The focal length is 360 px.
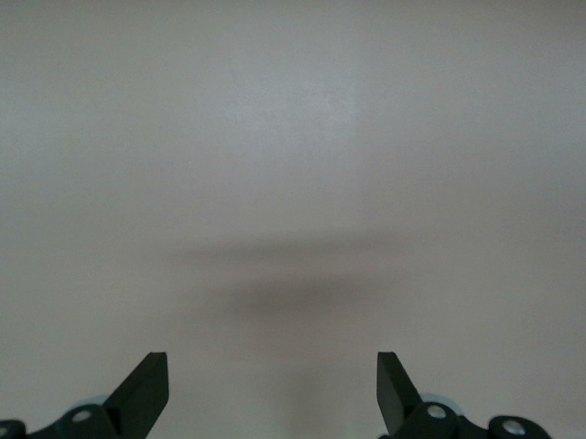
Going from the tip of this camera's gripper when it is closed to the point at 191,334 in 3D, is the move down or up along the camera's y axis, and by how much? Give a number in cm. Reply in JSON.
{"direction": "down", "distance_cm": 13.3}

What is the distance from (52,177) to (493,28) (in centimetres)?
73.8

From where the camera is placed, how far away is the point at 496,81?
554 mm

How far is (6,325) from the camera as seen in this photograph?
2.028 feet

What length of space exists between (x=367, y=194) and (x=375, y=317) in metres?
0.218

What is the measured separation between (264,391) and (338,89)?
54.0 cm

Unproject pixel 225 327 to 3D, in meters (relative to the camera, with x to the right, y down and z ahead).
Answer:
(-0.123, 0.184, 0.622)

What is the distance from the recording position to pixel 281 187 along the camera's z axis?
0.581 meters

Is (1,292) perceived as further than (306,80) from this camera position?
Yes

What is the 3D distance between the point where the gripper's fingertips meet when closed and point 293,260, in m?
0.438

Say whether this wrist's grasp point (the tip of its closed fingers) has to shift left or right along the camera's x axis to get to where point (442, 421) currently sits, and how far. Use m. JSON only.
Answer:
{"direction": "right", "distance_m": 0.052}

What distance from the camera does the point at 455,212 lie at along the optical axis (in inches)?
23.22

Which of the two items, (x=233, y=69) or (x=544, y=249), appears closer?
(x=233, y=69)

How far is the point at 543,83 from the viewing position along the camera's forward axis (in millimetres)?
555

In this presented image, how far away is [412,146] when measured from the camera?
57.1 cm

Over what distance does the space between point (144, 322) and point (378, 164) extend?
0.485 meters

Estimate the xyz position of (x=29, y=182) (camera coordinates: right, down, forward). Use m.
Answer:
(-0.437, -0.067, 0.577)

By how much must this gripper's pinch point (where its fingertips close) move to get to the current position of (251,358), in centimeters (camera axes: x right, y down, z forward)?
(-6.9, 17.8, 46.8)

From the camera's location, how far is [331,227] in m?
0.593

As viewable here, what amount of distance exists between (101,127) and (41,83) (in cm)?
11.0

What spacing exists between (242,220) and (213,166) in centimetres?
9.9

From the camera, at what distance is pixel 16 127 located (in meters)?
0.562

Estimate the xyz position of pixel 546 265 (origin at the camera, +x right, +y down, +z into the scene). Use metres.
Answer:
(0.431, 0.073, 0.606)

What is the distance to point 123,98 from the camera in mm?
555

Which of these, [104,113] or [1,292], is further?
[1,292]
